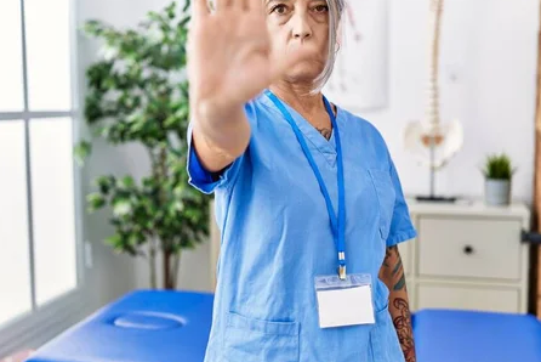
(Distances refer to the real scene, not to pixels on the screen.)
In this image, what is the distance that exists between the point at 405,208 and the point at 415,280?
1573mm

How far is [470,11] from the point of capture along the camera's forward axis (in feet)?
9.49

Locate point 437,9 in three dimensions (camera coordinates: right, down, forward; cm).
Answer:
(69, -71, 270)

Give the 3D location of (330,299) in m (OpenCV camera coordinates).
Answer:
(0.08, 0.16, 0.88)

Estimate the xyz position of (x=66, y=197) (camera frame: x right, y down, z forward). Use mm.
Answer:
(-909, 73, 2924)

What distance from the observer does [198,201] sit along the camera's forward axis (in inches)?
111

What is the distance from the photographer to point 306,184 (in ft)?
2.89

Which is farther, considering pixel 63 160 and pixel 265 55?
pixel 63 160

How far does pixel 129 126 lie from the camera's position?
2.84m

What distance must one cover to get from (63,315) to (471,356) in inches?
73.5

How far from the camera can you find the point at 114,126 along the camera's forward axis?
2841 mm

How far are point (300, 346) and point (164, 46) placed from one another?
2.24 metres

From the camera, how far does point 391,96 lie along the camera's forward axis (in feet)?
9.95

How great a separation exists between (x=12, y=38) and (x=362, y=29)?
4.92ft

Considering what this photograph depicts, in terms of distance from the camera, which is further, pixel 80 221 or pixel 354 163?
pixel 80 221

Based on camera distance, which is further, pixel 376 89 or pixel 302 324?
pixel 376 89

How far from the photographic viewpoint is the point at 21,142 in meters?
2.56

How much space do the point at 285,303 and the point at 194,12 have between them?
0.40 m

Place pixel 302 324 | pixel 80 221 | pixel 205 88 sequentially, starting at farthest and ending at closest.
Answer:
pixel 80 221 > pixel 302 324 > pixel 205 88

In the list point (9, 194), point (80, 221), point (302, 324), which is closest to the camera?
point (302, 324)

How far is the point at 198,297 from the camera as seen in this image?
222 cm

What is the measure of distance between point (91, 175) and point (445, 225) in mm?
1632

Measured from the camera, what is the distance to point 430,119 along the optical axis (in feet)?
8.99
